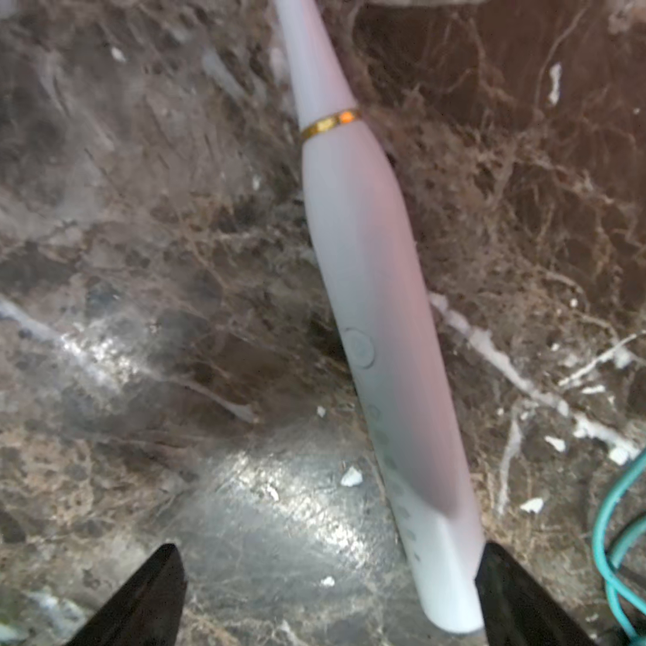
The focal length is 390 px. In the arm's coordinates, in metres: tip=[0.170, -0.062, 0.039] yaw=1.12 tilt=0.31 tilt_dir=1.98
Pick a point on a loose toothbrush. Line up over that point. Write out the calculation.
Loose toothbrush: at (377, 340)
Going straight down, the gripper lands at: (307, 489)
Gap right in the image ≈ 0.014 m
Gap up in the image ≈ 0.049 m
Image right, in the arm's axes = (cos(yaw), sin(yaw)) = (cos(1.12), sin(1.12)) = (0.436, 0.900)
Image up, in the arm's axes = (-sin(yaw), cos(yaw)) = (-0.900, 0.436)
Move = gap right · image right + gap up · image up = 0.014 · (0.436, 0.900) + 0.049 · (-0.900, 0.436) = (-0.038, 0.034) m
New position = tip + move = (0.170, -0.062) + (-0.038, 0.034) = (0.132, -0.028) m
Length of the move = √((-0.038)² + 0.034²) = 0.051 m
Lined up already (within 0.02 m)? 0.051 ≥ 0.02, so no
